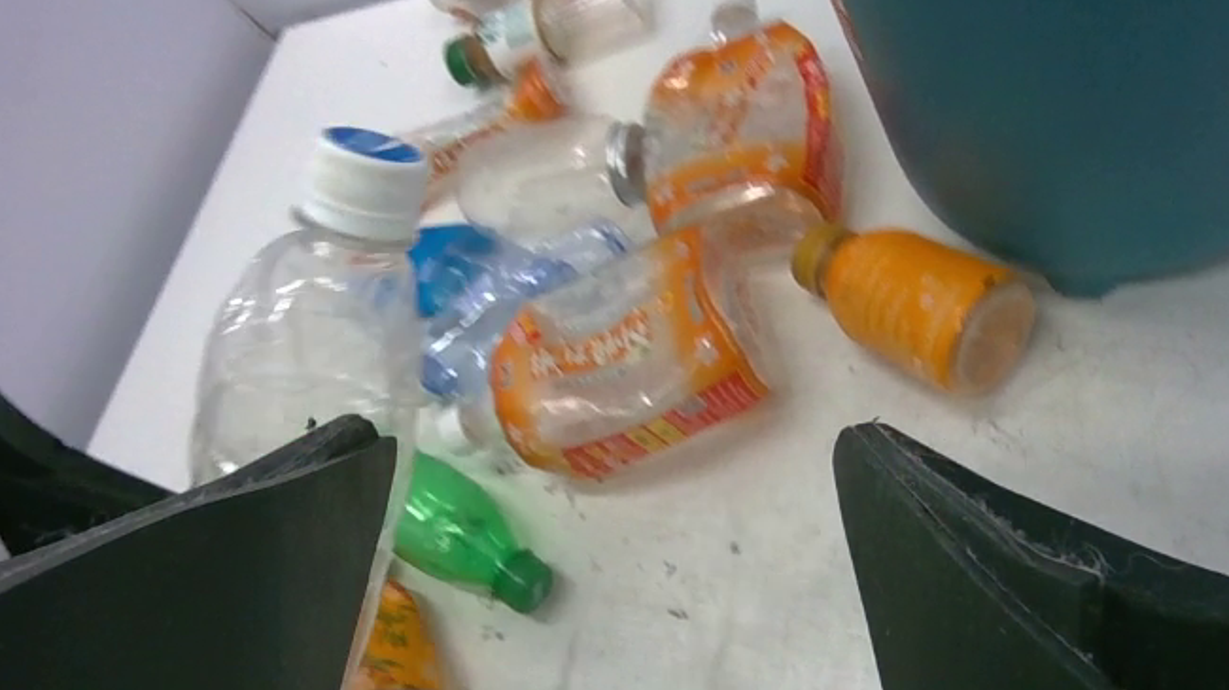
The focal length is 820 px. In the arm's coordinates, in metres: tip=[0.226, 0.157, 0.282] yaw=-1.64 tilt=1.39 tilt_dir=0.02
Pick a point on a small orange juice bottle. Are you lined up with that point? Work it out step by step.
Small orange juice bottle: at (929, 305)
Spot straight below the gripper: (890, 638)
Gap right in the image ≈ 0.048 m
Gap up in the image ≈ 0.134 m
Image right, in the arm's axes = (cos(yaw), sin(yaw)) = (cos(-1.64), sin(-1.64)) = (-0.069, -0.998)
Image up, in the arm's axes = (-sin(yaw), cos(yaw)) = (0.998, -0.069)
Move = gap right × image right + gap up × image up = 0.048 × (-0.069, -0.998) + 0.134 × (0.998, -0.069) = (0.130, -0.057) m
Goal = tip + move = (0.226, 0.157) + (0.130, -0.057) = (0.356, 0.100) m
Distance to move = √(0.130² + (-0.057)²) = 0.142 m
Lined up (within 0.02 m)? 0.142 ≥ 0.02, so no
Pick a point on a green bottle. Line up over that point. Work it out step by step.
Green bottle: at (462, 549)
Spot straight below the gripper: (890, 638)
Gap right in the image ≈ -0.217 m
Gap up in the image ≈ 0.056 m
Image right, in the arm's axes = (cos(yaw), sin(yaw)) = (cos(-1.64), sin(-1.64)) = (-0.069, -0.998)
Image up, in the arm's axes = (-sin(yaw), cos(yaw)) = (0.998, -0.069)
Move = gap right × image right + gap up × image up = -0.217 × (-0.069, -0.998) + 0.056 × (0.998, -0.069) = (0.071, 0.213) m
Goal = tip + move = (0.226, 0.157) + (0.071, 0.213) = (0.297, 0.370) m
Distance to move = √(0.071² + 0.213²) = 0.225 m
Lined up already (within 0.02 m)? 0.225 ≥ 0.02, so no
